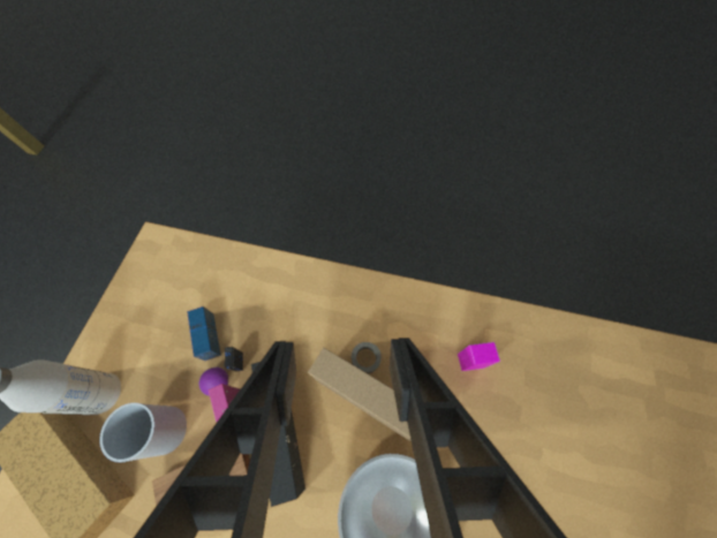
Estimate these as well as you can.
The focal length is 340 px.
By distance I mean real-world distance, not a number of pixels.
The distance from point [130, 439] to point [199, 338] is 163 millimeters.
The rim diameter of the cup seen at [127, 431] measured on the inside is 63 millimeters.
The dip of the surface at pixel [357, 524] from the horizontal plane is 41 degrees.
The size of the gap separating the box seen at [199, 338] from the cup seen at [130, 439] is 77 millimeters.
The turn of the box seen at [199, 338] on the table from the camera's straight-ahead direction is 18 degrees.
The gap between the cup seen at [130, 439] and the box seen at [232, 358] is 96 millimeters.
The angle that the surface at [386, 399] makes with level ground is 0 degrees.
